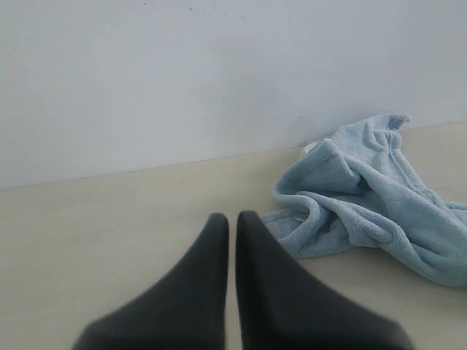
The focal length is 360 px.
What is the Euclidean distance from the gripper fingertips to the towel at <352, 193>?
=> 446 mm.
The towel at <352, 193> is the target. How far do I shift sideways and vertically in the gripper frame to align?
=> Right: 176 mm, down: 162 mm.
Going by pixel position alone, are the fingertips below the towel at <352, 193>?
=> Yes.
